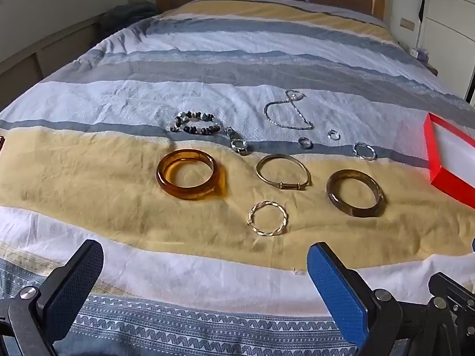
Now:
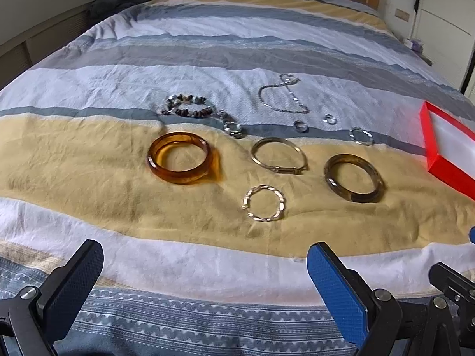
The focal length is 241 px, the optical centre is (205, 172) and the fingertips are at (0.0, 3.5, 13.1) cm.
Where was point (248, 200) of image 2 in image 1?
[252, 216]
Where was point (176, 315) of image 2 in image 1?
[181, 322]
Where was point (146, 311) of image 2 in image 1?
[153, 318]
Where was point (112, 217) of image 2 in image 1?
[122, 230]
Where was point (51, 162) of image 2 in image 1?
[63, 176]
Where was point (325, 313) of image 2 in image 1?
[323, 323]
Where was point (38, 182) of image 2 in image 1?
[50, 195]
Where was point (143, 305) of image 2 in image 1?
[151, 313]
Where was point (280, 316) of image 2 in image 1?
[280, 326]
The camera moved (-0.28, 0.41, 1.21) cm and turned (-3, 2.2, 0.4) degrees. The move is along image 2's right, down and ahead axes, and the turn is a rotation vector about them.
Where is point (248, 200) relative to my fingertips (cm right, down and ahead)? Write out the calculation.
Same point in image 1: (252, 216)
Lens distortion: small
Corrected for the turn = (252, 216) rotated by (3, -2.2, -0.4) degrees = (242, 203)
Disparity in x = 242 - 248 = -6 px, too small to triangulate
Depth ~ 24.0 cm
Right of the camera = (x - centre x) * depth / focal length = (248 - 205) * 24.0 / 241 = 4.3 cm
Down from the camera = (y - centre y) * depth / focal length = (200 - 172) * 24.0 / 241 = 2.8 cm
Offset = (right, down, depth) - fingertips = (4.3, 2.8, 24.0) - (0.0, 3.5, 13.1) = (4.3, -0.7, 10.9) cm
Between the fingers? no
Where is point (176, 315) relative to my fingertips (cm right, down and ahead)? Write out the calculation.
Same point in image 1: (181, 322)
Lens distortion: too large to triangulate
Depth ~ 14.3 cm
Right of the camera ~ -2.0 cm
Down from the camera ~ 9.8 cm
Offset = (right, down, depth) - fingertips = (-2.0, 9.8, 14.3) - (0.0, 3.5, 13.1) = (-2.0, 6.3, 1.2) cm
Between the fingers? no
